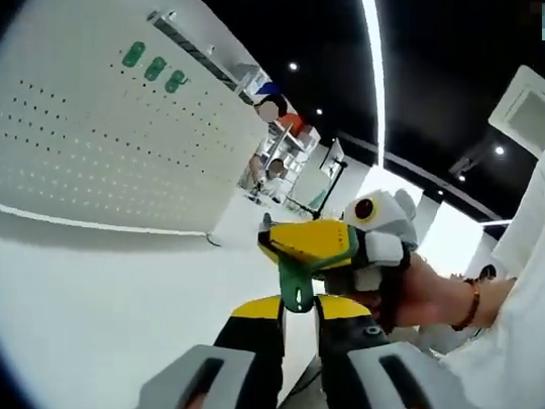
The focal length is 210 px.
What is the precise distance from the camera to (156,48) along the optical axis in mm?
246

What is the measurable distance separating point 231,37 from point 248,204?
2.771 meters

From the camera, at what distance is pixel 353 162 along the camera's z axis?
226.50 inches

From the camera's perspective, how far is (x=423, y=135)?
299.7cm

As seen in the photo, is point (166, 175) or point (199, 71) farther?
point (166, 175)

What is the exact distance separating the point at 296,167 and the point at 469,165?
395.2cm

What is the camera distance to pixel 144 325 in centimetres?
21.7

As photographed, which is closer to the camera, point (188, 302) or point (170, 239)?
point (188, 302)

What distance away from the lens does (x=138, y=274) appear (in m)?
0.302

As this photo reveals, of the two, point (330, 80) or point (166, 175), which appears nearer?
point (166, 175)

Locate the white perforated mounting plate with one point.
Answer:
(110,140)

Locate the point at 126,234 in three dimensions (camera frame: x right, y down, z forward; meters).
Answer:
(-0.313, 0.067, 0.375)

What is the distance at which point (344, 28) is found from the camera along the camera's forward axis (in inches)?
73.23

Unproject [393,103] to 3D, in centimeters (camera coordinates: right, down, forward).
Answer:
(190.1, -162.4, 274.2)

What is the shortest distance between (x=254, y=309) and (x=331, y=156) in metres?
2.134

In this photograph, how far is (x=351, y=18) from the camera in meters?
1.639

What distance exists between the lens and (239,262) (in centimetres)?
56.7

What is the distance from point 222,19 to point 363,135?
3.972m
